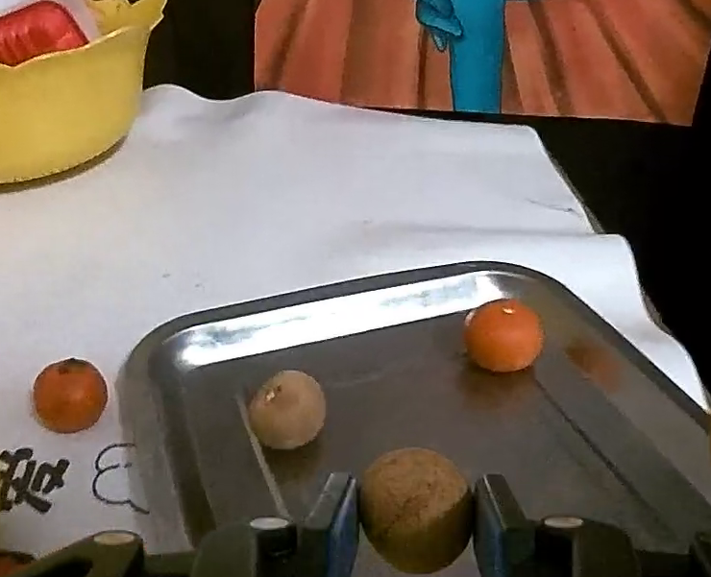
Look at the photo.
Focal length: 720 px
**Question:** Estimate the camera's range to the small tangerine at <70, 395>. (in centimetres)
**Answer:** 25.6 cm.

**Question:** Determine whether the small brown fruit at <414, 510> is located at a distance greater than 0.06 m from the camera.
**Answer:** Yep.

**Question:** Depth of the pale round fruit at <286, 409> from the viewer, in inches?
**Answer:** 9.8 in.

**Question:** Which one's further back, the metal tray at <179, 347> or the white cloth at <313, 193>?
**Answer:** The white cloth.

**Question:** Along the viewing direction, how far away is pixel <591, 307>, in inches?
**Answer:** 13.7 in.

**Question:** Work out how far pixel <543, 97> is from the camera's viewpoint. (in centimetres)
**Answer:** 87.4 cm.

